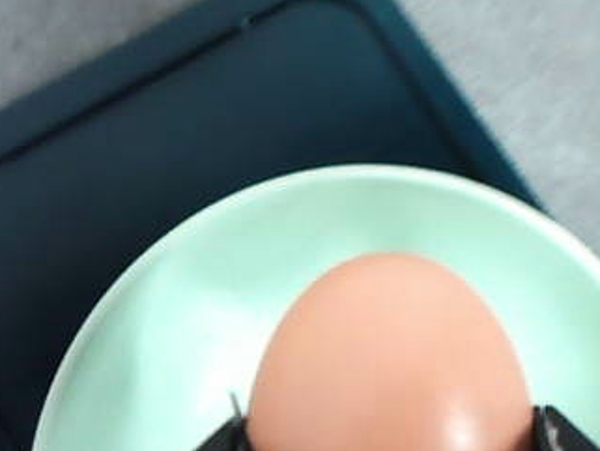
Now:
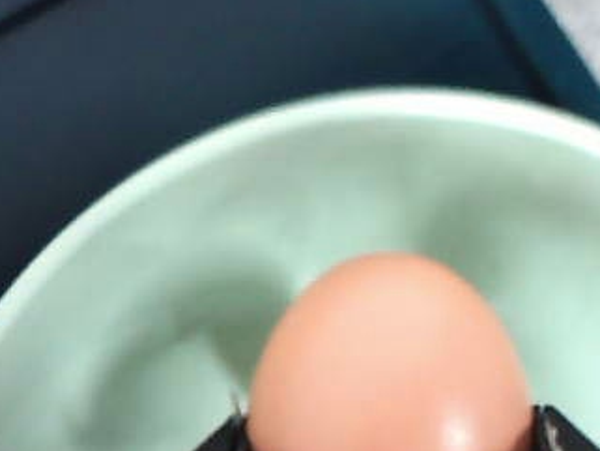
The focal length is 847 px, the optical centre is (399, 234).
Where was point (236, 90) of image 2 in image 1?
[241, 165]
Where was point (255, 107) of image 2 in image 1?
[255, 177]
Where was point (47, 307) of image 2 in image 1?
[124, 304]
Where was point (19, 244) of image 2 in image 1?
[81, 278]
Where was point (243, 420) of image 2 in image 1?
on the gripper
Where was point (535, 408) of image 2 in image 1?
on the gripper
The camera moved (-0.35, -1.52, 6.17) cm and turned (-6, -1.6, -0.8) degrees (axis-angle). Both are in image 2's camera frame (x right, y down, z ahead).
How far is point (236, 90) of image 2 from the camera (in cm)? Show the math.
Same point in image 1: (241, 165)
Lens distortion: small
With the camera's turn undone = (241, 165) rotated by (6, 1.6, 0.8) degrees = (265, 73)
Shift in x = 265 − 236 = 29 px
Pixels from centre = 265 − 399 = -134 px
Depth = (focal length × move right − pixels from centre × move ahead) ÷ shift = (847 × (-0.35) − (-134) × 6.17) ÷ 29 = (-296.45 − (-826.78)) ÷ 29 = 530.33 ÷ 29 = 18.3 cm
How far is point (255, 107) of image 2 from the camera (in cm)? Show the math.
Same point in image 1: (255, 177)
Lens distortion: small
With the camera's turn undone = (255, 177) rotated by (6, 1.6, 0.8) degrees = (279, 86)
Shift in x = 279 − 255 = 24 px
Pixels from centre = 279 − 399 = -120 px
Depth = (focal length × move right − pixels from centre × move ahead) ÷ shift = (847 × (-0.35) − (-120) × 6.17) ÷ 24 = (-296.45 − (-740.4)) ÷ 24 = 443.95 ÷ 24 = 18.5 cm
